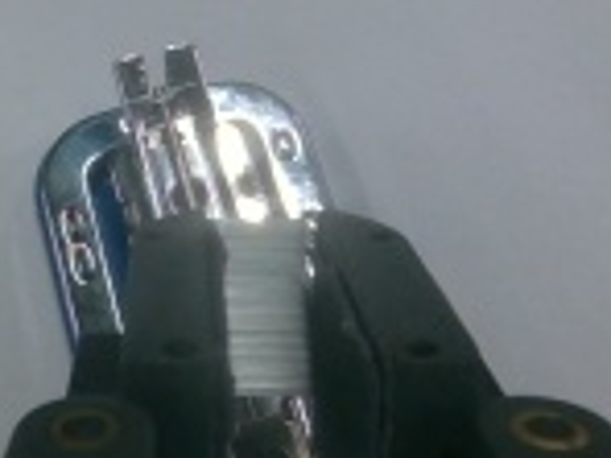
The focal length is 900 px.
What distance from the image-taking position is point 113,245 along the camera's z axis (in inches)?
6.50

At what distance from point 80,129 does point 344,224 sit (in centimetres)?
8.9

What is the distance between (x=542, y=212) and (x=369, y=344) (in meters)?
0.123

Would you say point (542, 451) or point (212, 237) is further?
point (212, 237)

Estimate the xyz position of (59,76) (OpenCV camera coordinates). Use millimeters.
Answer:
(-55, -34, 196)

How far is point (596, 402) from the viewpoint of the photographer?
0.182 meters

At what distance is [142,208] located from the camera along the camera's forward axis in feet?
0.521

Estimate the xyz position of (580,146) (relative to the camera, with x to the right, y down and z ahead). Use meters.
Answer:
(0.057, -0.018, 0.201)

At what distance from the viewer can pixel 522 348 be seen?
184 mm

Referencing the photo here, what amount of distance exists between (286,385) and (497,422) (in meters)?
0.028

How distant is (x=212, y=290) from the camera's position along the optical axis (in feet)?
0.287

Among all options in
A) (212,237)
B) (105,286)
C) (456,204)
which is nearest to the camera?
(212,237)

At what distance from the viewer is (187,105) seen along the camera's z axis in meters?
0.155

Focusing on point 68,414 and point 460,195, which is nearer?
point 68,414

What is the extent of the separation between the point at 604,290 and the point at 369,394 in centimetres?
12.4

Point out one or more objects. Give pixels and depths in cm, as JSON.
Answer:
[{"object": "short pale ribbed strip", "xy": [258, 307], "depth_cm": 9.8}]

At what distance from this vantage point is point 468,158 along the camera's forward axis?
198mm

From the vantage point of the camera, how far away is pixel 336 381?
87mm
